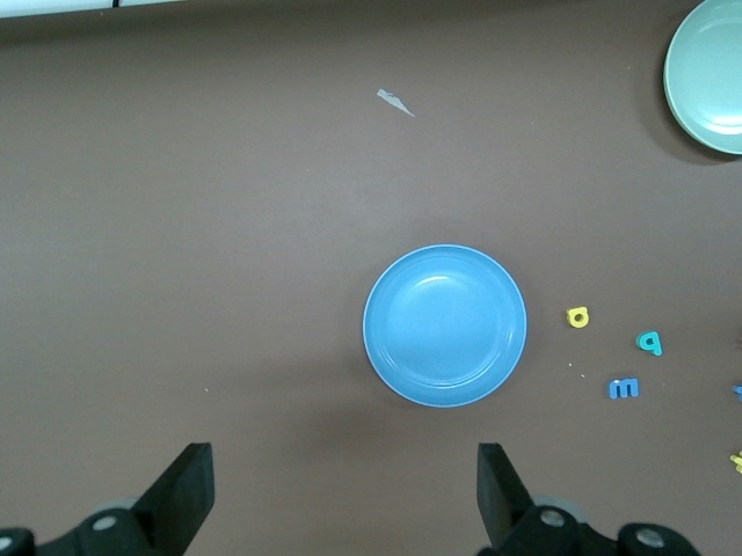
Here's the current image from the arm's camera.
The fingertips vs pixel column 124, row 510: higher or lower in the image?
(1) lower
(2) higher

(2) higher

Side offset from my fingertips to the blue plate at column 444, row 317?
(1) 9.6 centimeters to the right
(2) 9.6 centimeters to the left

(1) 9.6 centimeters to the right

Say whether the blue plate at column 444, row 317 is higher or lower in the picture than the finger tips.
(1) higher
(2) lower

(1) higher

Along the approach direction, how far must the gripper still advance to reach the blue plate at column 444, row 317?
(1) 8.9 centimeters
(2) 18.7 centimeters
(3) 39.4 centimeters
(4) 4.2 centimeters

(3) 39.4 centimeters

